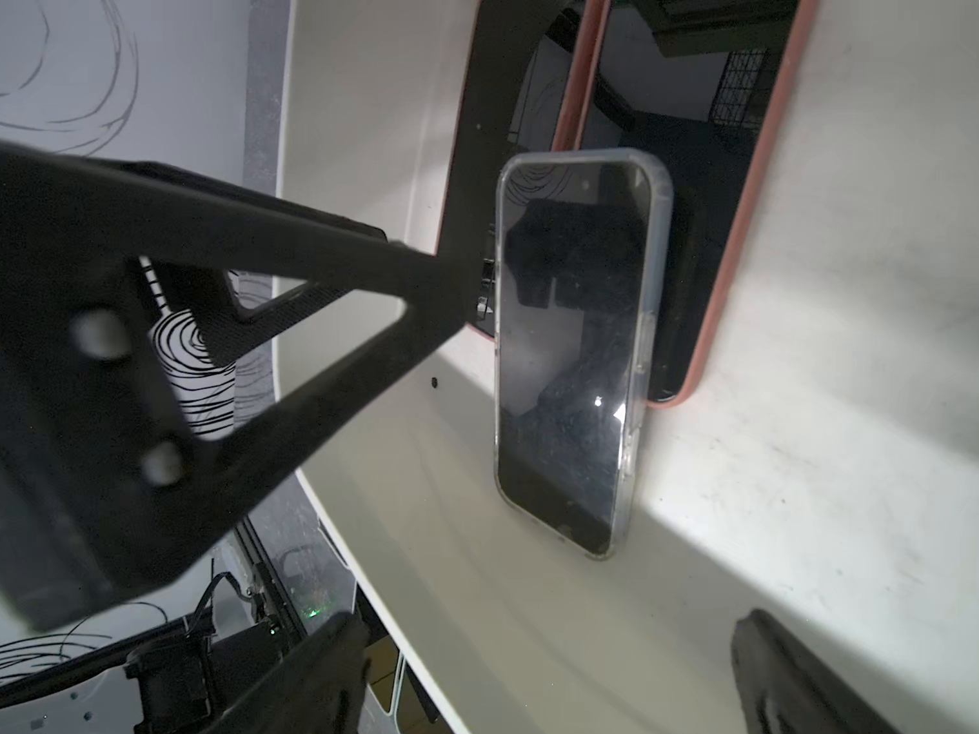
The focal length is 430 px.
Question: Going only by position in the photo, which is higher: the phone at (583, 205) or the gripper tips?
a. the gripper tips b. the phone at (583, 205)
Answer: b

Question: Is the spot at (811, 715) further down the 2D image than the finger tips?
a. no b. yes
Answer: b

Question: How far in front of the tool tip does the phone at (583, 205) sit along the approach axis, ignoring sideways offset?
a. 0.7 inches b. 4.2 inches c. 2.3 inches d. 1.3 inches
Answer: b

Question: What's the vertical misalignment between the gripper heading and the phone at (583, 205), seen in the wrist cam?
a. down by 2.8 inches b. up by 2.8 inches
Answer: b

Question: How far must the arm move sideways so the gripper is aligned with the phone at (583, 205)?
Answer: Right by 0.4 inches

